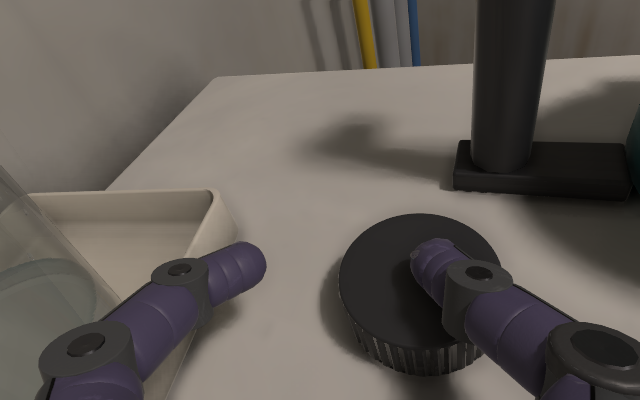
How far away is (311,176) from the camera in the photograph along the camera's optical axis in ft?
0.754

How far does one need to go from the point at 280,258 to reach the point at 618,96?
8.04 inches

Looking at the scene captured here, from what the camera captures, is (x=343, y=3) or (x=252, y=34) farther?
(x=343, y=3)

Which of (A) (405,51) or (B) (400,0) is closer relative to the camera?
(B) (400,0)

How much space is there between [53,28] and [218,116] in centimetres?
12.0

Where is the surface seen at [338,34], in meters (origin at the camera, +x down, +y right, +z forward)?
(-0.301, 0.034, 0.713)

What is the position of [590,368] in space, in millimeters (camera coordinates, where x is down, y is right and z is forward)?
(31, 51, 73)

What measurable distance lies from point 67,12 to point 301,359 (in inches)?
11.10

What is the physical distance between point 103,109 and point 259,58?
0.234 m

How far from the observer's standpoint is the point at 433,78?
27.5 cm

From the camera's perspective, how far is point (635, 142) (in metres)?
0.160

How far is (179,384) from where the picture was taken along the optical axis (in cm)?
15.7

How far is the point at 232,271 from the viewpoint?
0.122 metres

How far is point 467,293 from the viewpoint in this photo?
0.103 metres

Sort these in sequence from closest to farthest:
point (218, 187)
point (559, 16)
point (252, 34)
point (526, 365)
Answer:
1. point (526, 365)
2. point (218, 187)
3. point (252, 34)
4. point (559, 16)

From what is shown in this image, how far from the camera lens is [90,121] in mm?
294

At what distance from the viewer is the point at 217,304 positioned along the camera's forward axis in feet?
0.395

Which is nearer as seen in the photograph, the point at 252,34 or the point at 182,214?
the point at 182,214

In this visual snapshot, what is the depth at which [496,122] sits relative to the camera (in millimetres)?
162

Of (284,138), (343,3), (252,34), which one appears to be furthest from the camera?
(343,3)

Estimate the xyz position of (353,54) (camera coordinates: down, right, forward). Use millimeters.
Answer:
(-294, 68, 792)

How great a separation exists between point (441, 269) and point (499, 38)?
85 millimetres

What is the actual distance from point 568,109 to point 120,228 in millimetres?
265
